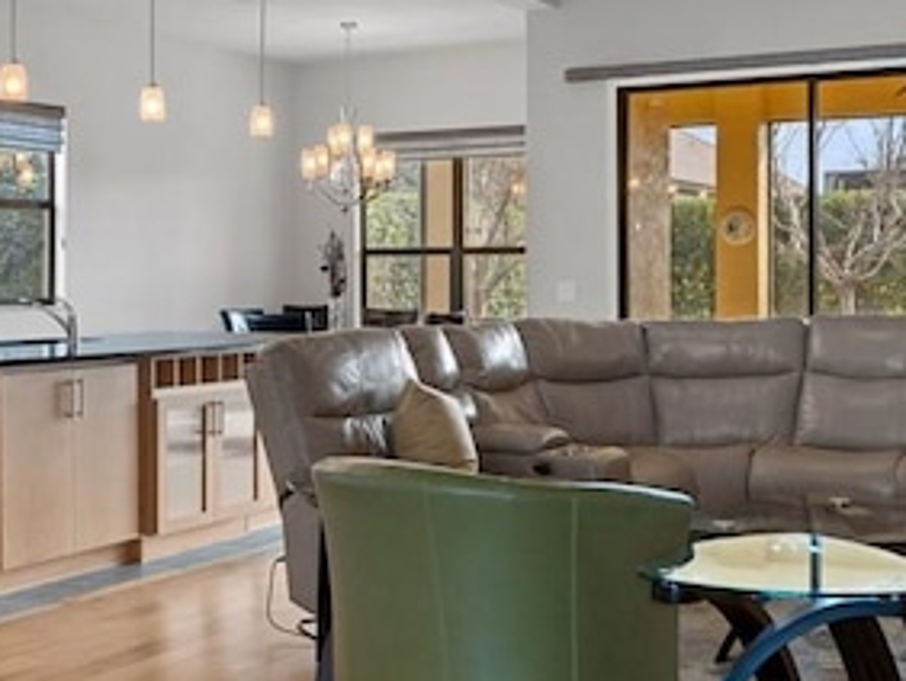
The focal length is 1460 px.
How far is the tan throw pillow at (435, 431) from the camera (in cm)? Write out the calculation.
Edge pixels: (422, 382), (422, 464)
True size ≈ 27.4 cm
Apparent size = 464 − 382 = 82 px
Distance from the camera = focal length × true size ÷ apparent size = 1460 × 27.4 ÷ 82 = 487.9 cm
